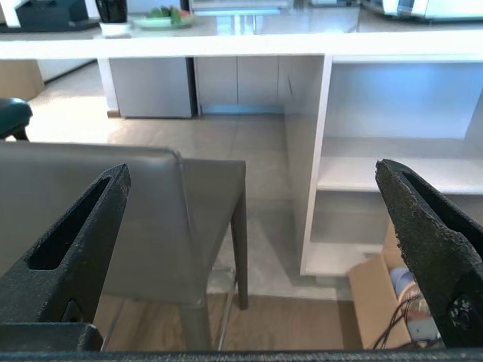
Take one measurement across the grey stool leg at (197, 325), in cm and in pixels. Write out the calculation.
Real size ≈ 4.3 cm
Edges: (182, 328), (209, 324)
Size in pixels = √((209 - 182)² + (328 - 324)²) = 27 px
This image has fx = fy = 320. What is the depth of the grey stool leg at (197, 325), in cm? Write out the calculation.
Depth = focal length × real size / size in pixels = 320 × 4.3 / 27 = 51.0 cm
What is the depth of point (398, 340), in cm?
74.1
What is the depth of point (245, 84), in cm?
247.4
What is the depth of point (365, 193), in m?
1.271
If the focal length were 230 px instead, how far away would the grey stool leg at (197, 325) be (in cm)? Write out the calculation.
Depth = focal length × real size / size in pixels = 230 × 4.3 / 27 = 36.6 cm
